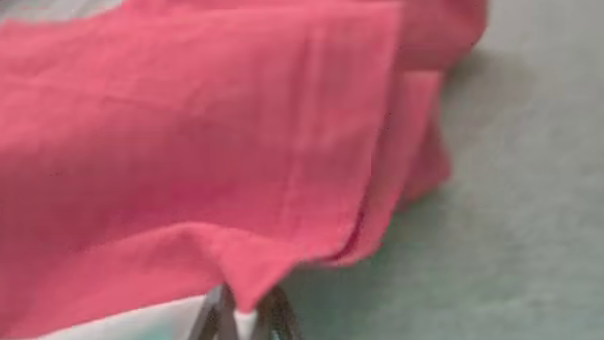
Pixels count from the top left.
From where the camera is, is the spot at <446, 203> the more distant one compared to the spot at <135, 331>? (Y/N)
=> Y.
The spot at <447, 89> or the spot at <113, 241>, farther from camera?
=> The spot at <447, 89>.
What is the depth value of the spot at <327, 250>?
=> 4.4 inches.
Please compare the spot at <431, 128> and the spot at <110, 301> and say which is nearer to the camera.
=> The spot at <110, 301>.
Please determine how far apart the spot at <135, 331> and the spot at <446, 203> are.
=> 3.6 inches.
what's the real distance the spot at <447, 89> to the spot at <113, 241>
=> 5.1 inches.
